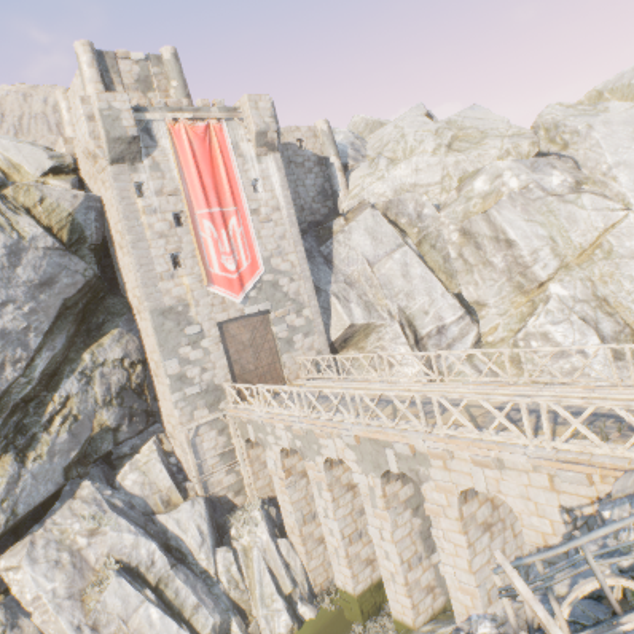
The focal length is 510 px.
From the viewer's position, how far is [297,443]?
19885 millimetres

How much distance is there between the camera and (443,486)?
14183 mm

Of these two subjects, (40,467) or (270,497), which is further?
(270,497)

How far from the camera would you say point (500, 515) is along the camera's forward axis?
49.7 ft

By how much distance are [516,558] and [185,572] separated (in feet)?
57.7

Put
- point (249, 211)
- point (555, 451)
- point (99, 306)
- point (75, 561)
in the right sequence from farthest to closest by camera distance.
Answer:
point (249, 211) > point (99, 306) > point (75, 561) > point (555, 451)

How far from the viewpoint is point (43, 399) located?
19.8 meters

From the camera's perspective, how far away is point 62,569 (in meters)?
18.2

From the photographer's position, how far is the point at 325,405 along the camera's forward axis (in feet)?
65.5

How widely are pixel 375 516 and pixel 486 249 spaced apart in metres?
18.3

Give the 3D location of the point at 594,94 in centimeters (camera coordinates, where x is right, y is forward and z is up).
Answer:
(1722, 3181, 1384)

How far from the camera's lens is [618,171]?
2753 centimetres

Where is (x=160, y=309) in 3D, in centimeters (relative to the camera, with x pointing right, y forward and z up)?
(-697, 2238, 34)

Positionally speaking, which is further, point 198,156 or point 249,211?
point 249,211

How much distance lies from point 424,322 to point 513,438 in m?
17.7

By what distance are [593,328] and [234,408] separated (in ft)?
59.8

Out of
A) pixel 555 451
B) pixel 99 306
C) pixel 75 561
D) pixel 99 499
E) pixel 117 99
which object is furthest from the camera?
pixel 99 306

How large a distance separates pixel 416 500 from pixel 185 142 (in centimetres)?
1823

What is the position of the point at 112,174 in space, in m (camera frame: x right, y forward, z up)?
(-8.83, 21.58, 6.16)

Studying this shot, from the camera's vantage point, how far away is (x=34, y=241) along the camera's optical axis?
2026cm

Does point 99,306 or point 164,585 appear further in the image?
point 99,306

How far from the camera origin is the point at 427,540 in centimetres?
1752

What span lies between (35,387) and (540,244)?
25.5m
